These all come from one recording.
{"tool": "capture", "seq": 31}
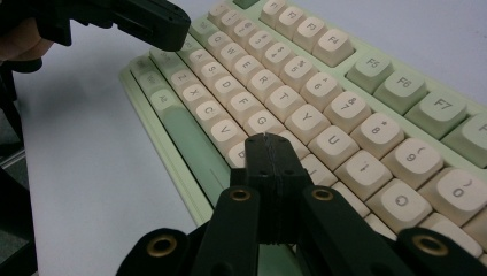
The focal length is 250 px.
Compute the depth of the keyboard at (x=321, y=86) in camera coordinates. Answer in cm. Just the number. 13.6
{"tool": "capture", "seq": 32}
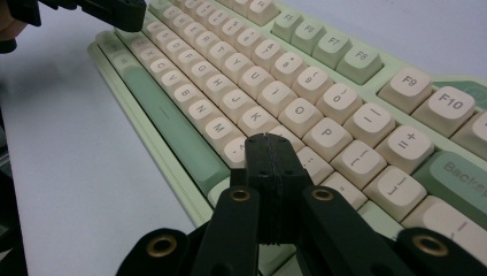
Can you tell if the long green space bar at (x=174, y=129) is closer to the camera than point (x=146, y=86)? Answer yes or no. yes
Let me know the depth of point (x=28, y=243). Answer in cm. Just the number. 15.5
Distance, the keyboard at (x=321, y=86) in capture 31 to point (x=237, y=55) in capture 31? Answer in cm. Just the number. 6.3
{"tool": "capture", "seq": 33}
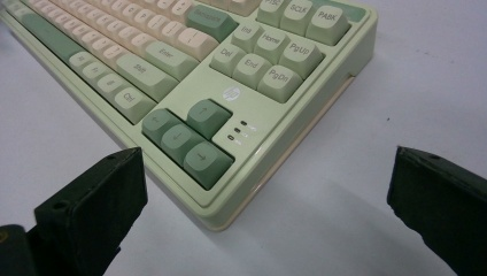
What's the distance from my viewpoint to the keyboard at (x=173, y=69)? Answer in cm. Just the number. 15.3
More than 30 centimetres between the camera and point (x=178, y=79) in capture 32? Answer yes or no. no
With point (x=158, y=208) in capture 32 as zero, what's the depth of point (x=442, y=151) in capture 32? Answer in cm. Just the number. -4.6
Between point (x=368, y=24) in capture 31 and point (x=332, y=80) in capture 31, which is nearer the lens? point (x=332, y=80) in capture 31
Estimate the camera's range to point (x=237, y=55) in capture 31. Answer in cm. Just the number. 16.9
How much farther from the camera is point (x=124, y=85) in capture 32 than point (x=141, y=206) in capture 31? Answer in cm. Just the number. 2.6
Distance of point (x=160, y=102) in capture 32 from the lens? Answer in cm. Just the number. 15.9
